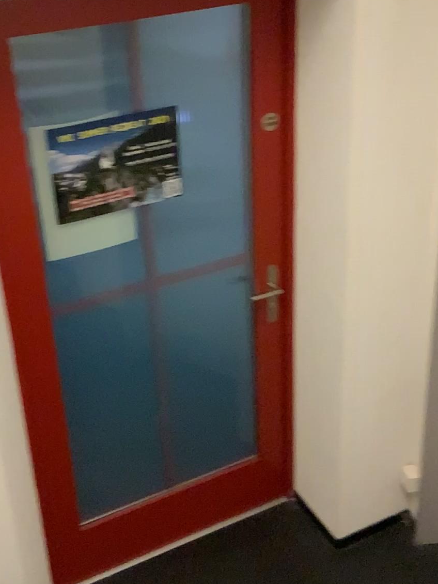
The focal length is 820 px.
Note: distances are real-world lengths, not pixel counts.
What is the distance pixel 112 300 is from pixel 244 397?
2.51 feet

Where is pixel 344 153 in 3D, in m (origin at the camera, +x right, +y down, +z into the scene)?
(0.37, -0.41, 2.45)

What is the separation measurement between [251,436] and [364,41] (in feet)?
5.25

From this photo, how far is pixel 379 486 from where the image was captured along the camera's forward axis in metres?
3.12

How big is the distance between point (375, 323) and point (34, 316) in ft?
3.73

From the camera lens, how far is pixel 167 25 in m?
2.35

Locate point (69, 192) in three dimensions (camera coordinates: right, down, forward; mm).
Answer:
(-445, -298, 2426)

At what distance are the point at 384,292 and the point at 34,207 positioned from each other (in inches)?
46.8

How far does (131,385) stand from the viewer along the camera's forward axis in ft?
11.8

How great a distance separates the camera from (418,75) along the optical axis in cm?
246

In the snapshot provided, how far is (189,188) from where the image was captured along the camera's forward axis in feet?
8.86

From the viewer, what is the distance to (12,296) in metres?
2.44

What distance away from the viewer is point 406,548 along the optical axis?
3133mm

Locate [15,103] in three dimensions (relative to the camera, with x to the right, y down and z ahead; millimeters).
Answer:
(-555, -516, 2203)

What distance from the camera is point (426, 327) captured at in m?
2.83

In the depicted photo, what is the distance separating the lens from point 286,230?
2.80 meters
